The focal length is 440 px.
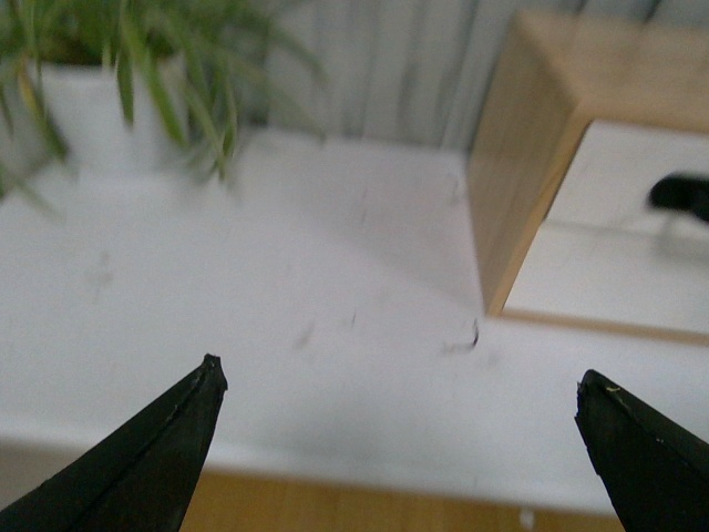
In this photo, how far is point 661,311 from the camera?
1.268ft

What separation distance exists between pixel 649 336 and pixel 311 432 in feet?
1.067

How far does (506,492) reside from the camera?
11.86 inches

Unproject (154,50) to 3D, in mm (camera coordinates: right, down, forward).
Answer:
(-211, -235, 463)

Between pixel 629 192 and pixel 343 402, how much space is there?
25.8 cm

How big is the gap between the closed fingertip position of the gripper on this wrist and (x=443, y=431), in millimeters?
257

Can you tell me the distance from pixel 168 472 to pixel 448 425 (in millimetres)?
290

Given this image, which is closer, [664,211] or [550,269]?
[664,211]

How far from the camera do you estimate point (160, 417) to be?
7.8 centimetres

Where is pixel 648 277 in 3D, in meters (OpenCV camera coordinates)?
(0.242, 0.004, 0.360)

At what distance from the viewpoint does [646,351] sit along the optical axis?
40.2 centimetres

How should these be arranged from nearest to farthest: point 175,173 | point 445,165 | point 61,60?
point 61,60
point 175,173
point 445,165

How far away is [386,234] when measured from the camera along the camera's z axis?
1.658 feet

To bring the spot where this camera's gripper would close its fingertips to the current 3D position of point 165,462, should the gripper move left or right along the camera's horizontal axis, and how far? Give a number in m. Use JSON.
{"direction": "left", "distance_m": 0.042}

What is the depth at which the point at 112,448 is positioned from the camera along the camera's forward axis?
0.071 meters

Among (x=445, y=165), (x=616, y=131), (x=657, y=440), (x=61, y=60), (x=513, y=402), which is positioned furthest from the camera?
(x=445, y=165)

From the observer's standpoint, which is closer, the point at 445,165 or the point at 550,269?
the point at 550,269

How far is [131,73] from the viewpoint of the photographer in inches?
15.92

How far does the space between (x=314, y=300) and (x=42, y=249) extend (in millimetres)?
278

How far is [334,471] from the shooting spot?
30.3cm

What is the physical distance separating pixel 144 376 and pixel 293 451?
13.4cm

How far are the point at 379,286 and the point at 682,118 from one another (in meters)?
0.271

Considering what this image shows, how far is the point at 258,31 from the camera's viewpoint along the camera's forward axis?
561 mm

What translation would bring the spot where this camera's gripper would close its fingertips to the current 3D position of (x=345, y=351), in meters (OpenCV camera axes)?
(-0.017, 0.047, 0.277)

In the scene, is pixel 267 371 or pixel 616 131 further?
pixel 267 371

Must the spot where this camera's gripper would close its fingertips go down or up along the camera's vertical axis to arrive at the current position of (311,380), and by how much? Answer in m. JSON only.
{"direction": "down", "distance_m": 0.066}

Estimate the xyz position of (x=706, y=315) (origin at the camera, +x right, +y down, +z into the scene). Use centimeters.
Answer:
(30.8, 3.8, 38.4)
